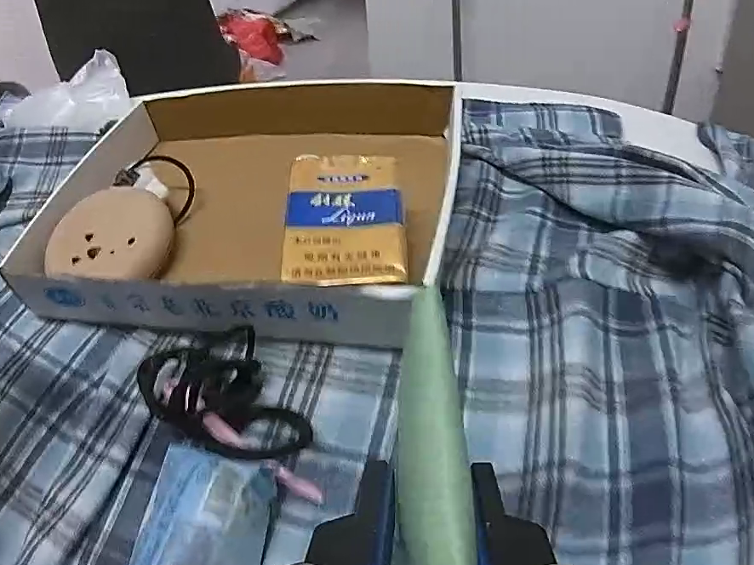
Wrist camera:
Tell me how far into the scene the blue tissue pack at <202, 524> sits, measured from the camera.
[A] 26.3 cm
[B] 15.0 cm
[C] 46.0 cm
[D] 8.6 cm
B
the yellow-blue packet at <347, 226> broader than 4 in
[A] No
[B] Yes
A
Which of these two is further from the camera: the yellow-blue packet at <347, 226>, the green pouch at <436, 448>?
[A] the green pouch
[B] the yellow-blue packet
B
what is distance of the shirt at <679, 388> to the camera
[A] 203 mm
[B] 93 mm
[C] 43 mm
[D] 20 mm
A
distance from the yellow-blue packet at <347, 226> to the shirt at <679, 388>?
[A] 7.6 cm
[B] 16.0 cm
B
